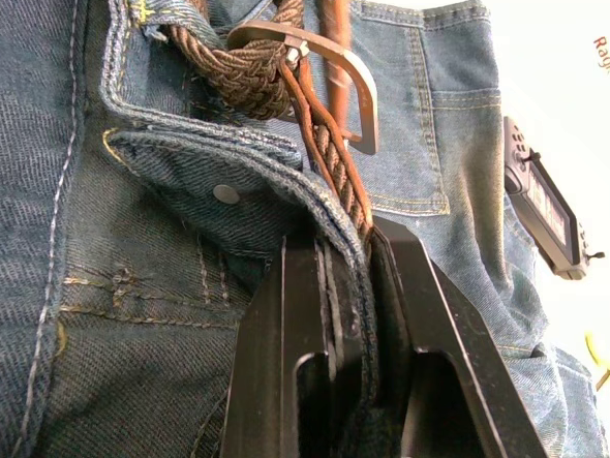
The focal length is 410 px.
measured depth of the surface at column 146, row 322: 89 mm.
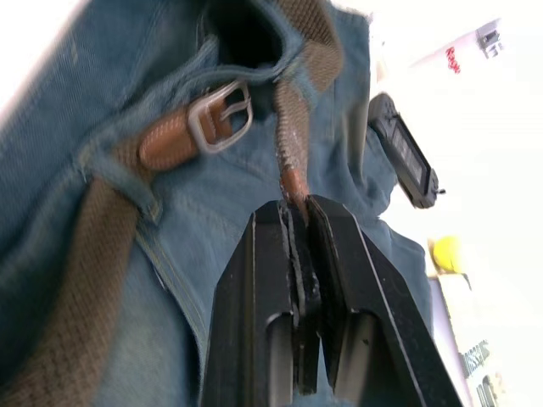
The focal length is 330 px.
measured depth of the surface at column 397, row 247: 435 mm.
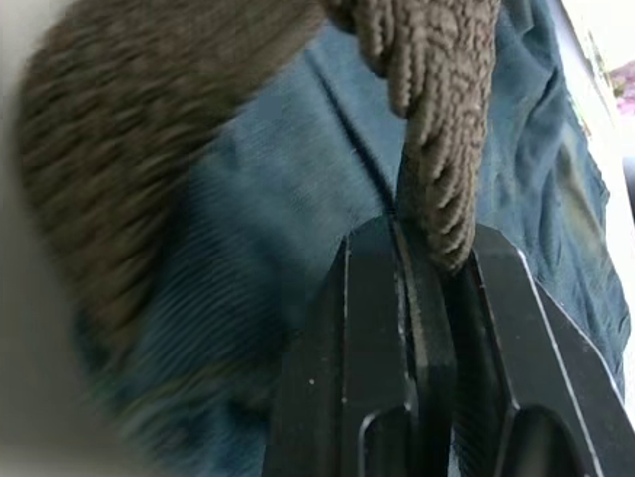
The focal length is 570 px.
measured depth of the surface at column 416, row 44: 59 mm.
